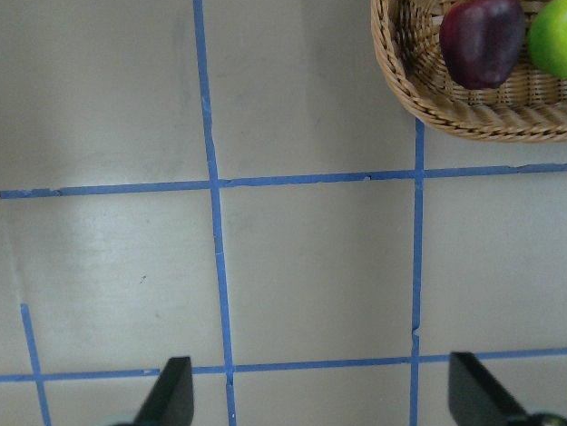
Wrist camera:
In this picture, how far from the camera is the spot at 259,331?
Along the camera's viewing axis, the spot at 259,331 is 0.524 metres out.
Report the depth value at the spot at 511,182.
Looking through the camera, the spot at 511,182 is about 0.484 metres away.
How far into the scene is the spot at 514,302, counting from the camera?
The range from the camera to the spot at 514,302 is 0.518 metres.
